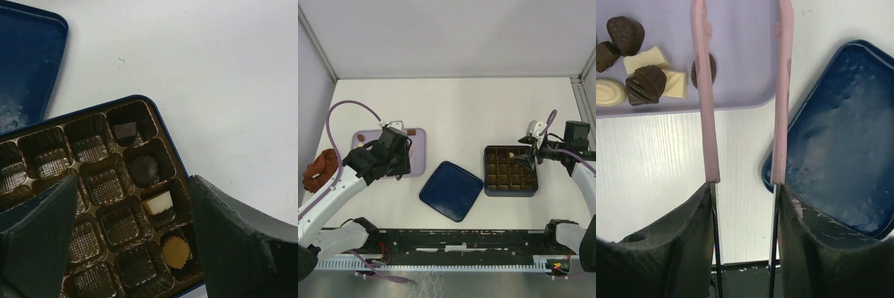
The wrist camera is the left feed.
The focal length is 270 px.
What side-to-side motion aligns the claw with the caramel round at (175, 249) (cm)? 4 centimeters to the right
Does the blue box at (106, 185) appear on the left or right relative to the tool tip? Left
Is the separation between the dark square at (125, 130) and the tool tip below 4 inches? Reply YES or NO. NO
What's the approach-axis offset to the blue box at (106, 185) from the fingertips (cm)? 6 centimeters
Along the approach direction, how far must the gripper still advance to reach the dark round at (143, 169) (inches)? 3 inches
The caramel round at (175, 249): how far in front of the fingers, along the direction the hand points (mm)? 5 millimeters
